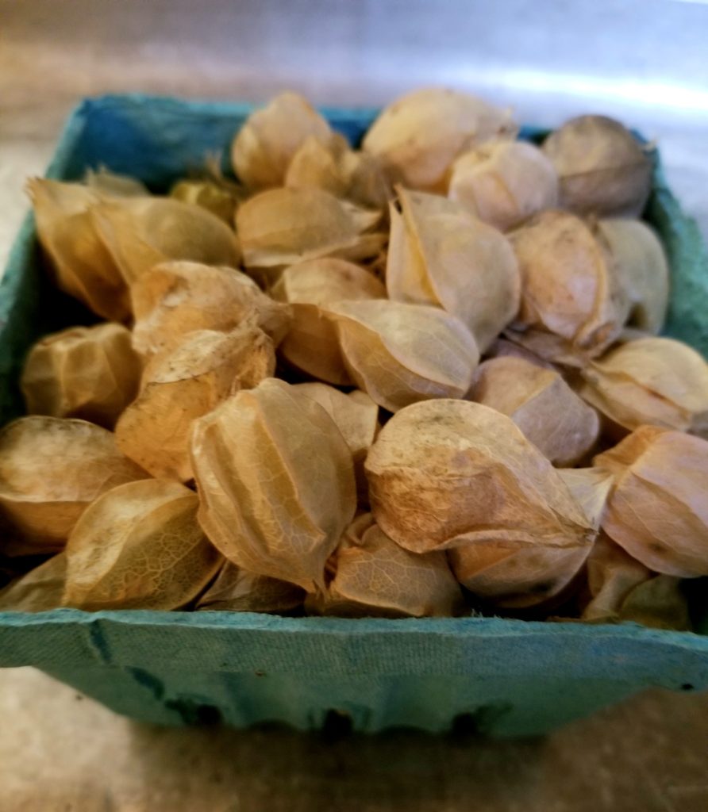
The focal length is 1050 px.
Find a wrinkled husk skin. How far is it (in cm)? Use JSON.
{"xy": [274, 482], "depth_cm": 13.8}
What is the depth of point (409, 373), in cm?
15.4
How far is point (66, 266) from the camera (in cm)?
18.3
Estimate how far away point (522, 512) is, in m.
0.138
